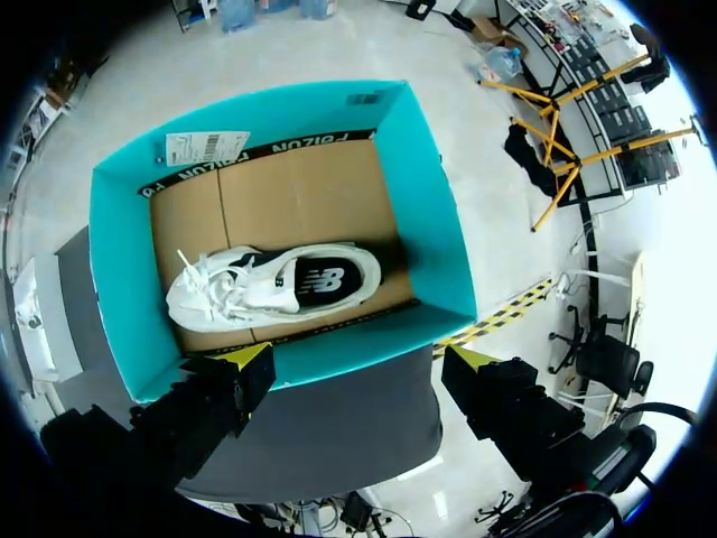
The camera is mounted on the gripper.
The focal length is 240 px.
<question>Tell me if the white sneaker at (275, 283) is beyond 50 centimeters from the camera.</question>
<answer>no</answer>
<question>Which one is more in the foreground, the teal shoebox at (448, 224) or the spot at pixel (297, 226)?</question>
<answer>the teal shoebox at (448, 224)</answer>
<question>Could you estimate how far the paper tag at (207, 146) is from the camera? In centimetres, please.</question>
<answer>23.0 centimeters</answer>
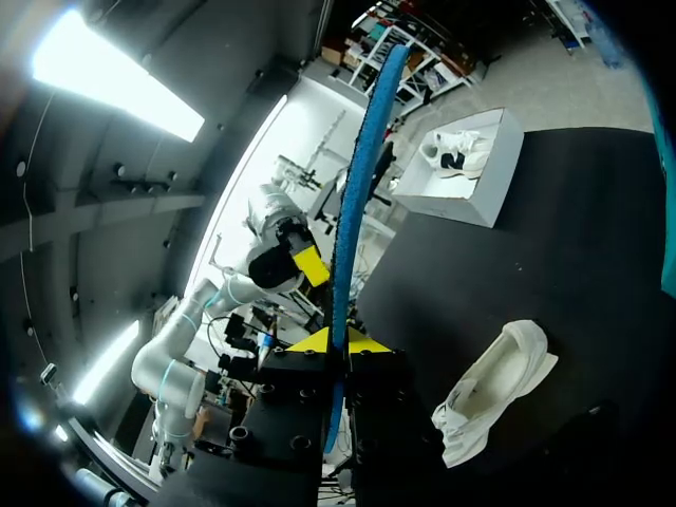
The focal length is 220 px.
<question>Tell me if the spot at pixel (308, 323) is beyond 100 centimeters from the camera.</question>
<answer>yes</answer>
<question>Which one is more in the foreground, the insole at (359, 190) or the sneaker at (496, 392)?</question>
<answer>the insole</answer>
<question>Could you estimate how far the spot at pixel (265, 196) is from the camera? In centimetres, please.</question>
<answer>42.9 centimeters</answer>
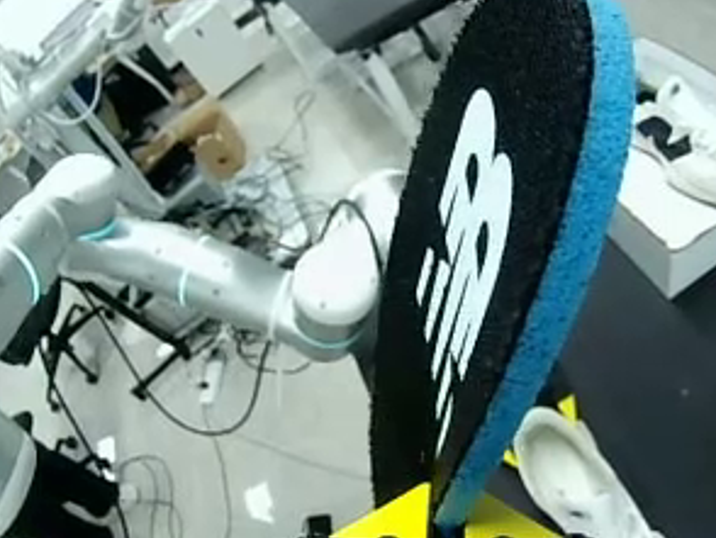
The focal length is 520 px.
<question>Tell me if the spot at pixel (181, 27) is beyond 500 centimeters from the camera.</question>
<answer>no</answer>
<question>Which one is more in the foreground, the spot at pixel (105, 10) or the spot at pixel (171, 176)?</question>
<answer>the spot at pixel (105, 10)</answer>
<question>Could you estimate how far the spot at pixel (205, 159) is from the camera? In centimetres, please.</question>
<answer>271.4 centimeters</answer>
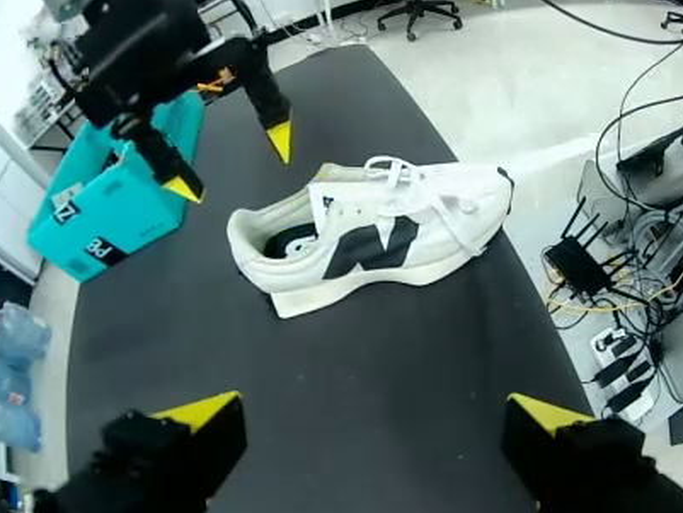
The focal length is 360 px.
<question>Tell me if the white shoe at (378, 224) is beyond 20 centimeters from the camera.</question>
<answer>yes</answer>
<question>Which one is more in the foreground, the spot at pixel (579, 113) or the spot at pixel (533, 7)?</question>
<answer>the spot at pixel (579, 113)</answer>
<question>Could you estimate how far the spot at pixel (269, 464) is from the camera? In centimetres, please.</question>
<answer>30.6 centimeters</answer>
